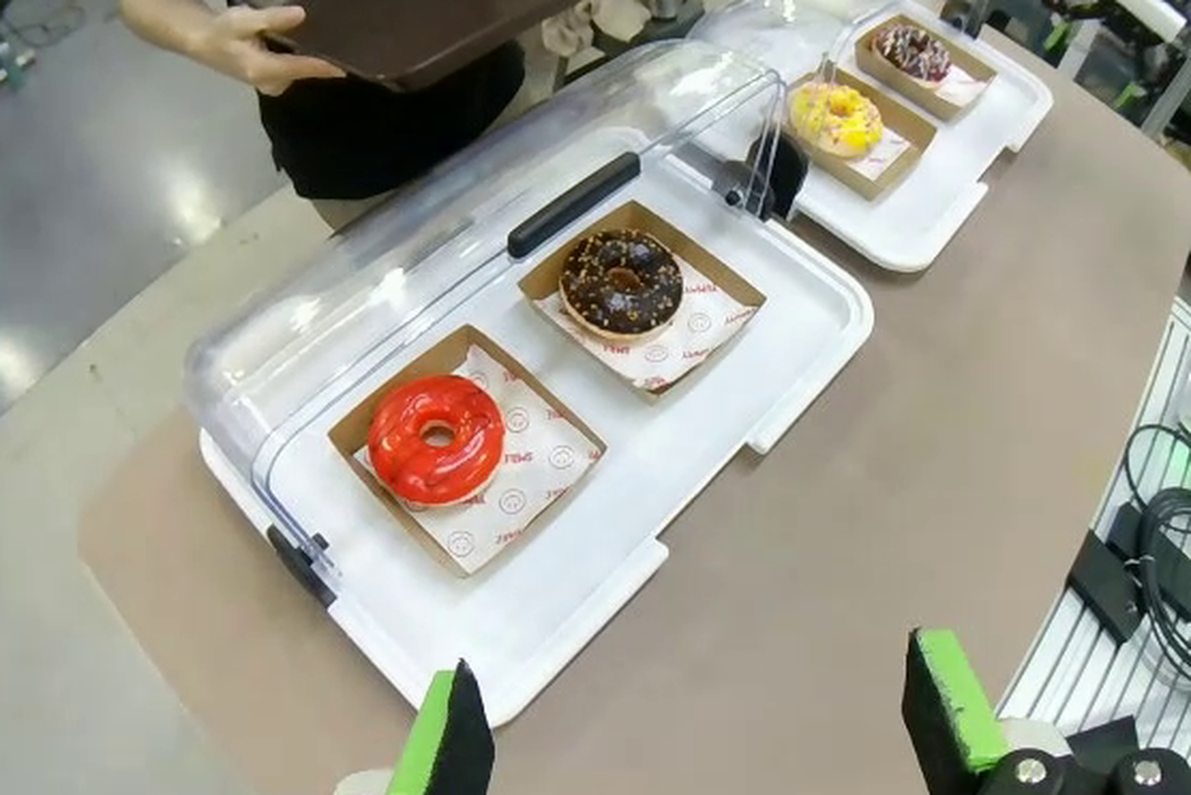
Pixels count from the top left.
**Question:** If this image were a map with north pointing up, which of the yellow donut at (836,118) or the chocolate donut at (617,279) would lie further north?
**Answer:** the yellow donut

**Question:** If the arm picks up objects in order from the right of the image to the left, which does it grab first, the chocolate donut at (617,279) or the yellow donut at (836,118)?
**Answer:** the yellow donut

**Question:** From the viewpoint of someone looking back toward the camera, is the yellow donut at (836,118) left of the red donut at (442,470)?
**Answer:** yes

